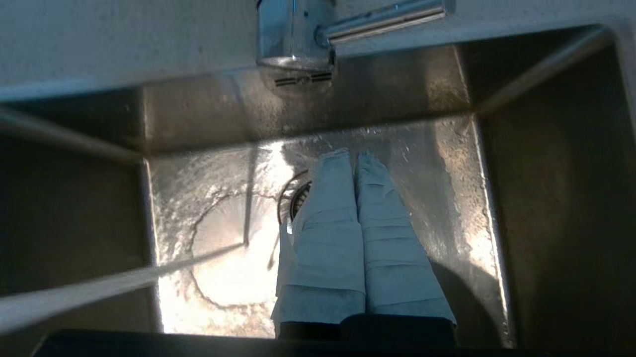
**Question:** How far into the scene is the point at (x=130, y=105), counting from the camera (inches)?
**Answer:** 11.2 inches

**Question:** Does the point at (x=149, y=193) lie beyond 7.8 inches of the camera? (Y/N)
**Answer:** Y

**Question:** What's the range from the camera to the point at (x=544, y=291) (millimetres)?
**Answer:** 375 millimetres

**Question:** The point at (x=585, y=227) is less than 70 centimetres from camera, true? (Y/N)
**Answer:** Y

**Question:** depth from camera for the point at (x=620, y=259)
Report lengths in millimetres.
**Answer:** 279 millimetres

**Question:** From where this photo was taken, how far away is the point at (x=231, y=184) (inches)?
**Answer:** 17.8 inches

